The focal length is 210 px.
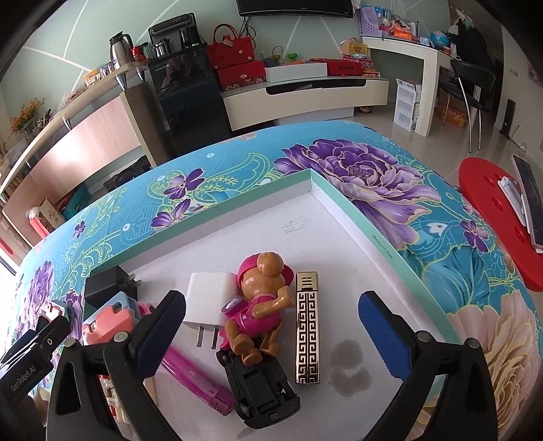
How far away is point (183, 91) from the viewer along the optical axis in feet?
2.800

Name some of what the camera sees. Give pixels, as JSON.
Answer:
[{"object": "round red plastic stool", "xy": [492, 217]}]

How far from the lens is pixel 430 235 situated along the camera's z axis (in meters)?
0.165

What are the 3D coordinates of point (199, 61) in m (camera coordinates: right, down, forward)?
(-0.366, -0.883, 0.753)

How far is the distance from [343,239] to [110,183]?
140.8 centimetres

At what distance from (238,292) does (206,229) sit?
9.4cm

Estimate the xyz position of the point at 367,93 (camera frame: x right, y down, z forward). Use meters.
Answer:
(0.740, -1.072, 1.197)

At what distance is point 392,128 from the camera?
123.6 centimetres

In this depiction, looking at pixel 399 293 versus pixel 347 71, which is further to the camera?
pixel 347 71

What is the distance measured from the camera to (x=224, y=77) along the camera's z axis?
3.361ft

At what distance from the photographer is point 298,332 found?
0.122 metres

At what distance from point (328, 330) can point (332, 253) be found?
6.9cm

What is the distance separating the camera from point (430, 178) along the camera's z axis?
218 mm

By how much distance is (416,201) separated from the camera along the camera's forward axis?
0.196 meters

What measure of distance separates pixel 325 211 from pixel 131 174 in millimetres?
1098

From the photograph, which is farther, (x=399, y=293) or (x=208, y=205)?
(x=208, y=205)

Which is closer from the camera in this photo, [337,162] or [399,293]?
[399,293]

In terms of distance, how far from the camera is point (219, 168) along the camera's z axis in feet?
0.961
